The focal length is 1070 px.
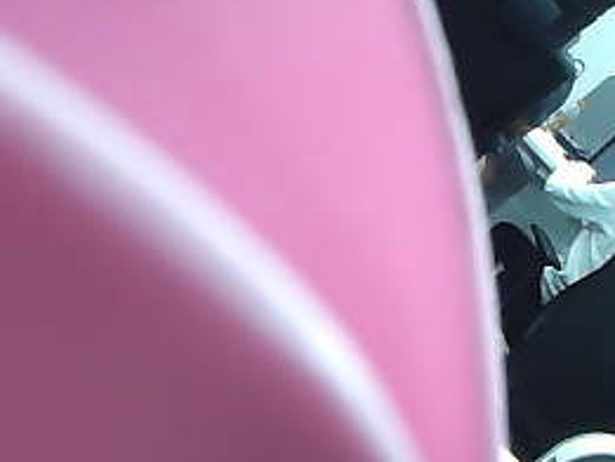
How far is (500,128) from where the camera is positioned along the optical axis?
2.85 m

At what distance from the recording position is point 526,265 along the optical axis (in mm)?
3186

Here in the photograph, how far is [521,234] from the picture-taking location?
3297 millimetres

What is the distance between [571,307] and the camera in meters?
2.01

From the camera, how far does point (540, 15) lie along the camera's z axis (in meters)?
2.58

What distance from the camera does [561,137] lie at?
3555mm

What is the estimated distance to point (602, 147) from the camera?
350.8 centimetres

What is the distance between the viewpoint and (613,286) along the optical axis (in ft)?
6.48
